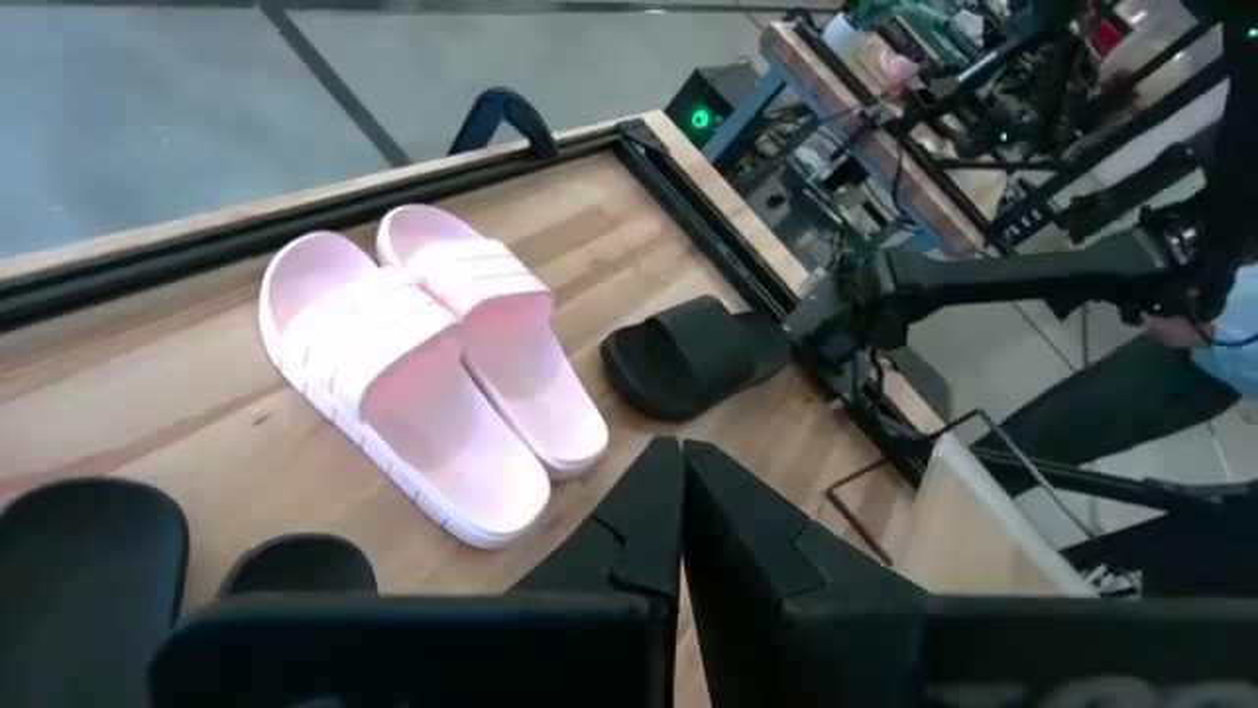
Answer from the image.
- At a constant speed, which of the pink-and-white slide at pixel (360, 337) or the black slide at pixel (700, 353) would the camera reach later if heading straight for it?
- the black slide
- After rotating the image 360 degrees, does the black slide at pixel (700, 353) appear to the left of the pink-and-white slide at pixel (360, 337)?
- no
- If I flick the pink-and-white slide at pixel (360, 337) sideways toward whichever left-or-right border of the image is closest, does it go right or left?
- left
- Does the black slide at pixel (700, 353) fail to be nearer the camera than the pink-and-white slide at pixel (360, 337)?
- yes
